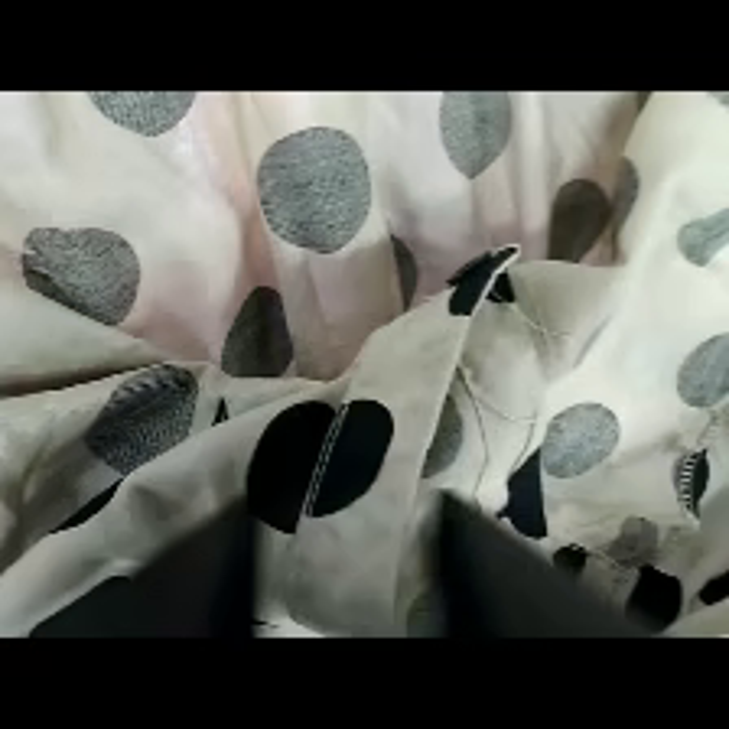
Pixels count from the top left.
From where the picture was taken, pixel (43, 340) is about 6.8 inches away.
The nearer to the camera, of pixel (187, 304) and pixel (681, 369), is pixel (187, 304).
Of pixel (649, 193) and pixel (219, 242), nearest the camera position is pixel (219, 242).
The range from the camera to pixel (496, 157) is 8.3 inches.
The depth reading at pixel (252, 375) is 7.9 inches.
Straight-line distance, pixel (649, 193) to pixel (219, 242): 4.8 inches.
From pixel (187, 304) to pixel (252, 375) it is 1.0 inches.
